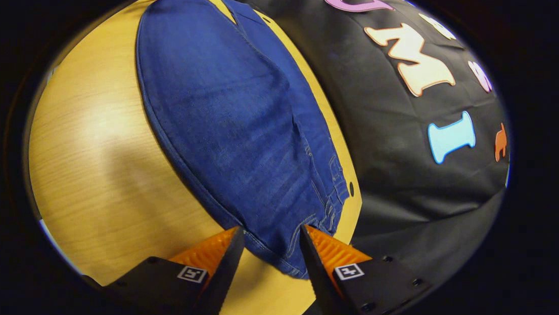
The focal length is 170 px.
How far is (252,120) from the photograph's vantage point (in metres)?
0.180

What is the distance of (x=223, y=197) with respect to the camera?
0.410ft

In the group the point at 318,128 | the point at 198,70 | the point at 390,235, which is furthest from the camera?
the point at 390,235

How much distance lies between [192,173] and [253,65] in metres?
0.196

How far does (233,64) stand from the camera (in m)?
0.172

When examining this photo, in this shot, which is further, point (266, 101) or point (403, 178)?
point (403, 178)

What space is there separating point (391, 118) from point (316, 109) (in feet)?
1.098

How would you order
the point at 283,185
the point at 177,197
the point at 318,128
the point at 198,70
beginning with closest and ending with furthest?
1. the point at 177,197
2. the point at 198,70
3. the point at 283,185
4. the point at 318,128

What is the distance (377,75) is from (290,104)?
451mm

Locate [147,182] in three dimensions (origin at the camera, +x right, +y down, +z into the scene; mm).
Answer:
(-91, 19, 83)

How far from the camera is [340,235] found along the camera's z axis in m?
0.350

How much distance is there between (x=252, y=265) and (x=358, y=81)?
0.661 metres

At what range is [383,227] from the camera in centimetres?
65.9

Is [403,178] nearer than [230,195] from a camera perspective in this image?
No

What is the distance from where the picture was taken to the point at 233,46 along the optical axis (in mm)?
180

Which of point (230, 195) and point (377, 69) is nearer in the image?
point (230, 195)

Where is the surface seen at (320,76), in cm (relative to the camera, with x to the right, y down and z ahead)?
(17.1, -37.2, 56.4)

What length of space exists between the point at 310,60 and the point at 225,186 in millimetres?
670

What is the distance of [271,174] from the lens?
7.16 inches

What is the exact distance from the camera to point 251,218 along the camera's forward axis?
0.140 m

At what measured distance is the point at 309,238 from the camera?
0.371ft

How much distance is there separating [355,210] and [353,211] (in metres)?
0.035

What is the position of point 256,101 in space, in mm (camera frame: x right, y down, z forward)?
(-28, -81, 190)
